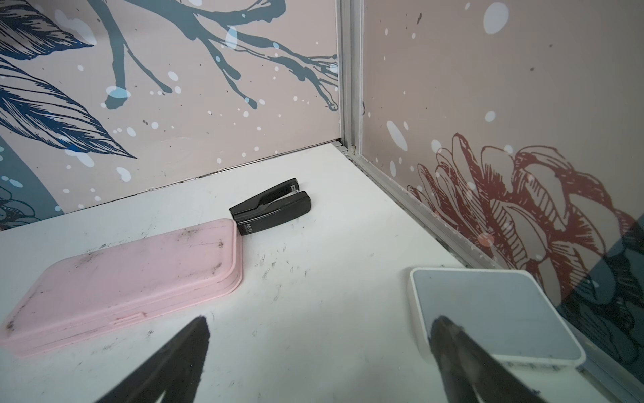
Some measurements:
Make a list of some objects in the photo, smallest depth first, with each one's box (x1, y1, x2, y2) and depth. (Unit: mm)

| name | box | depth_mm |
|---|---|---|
| white rectangular box | [408, 268, 586, 368] | 176 |
| pink pencil case | [0, 219, 242, 356] | 210 |
| black stapler | [229, 178, 311, 235] | 299 |

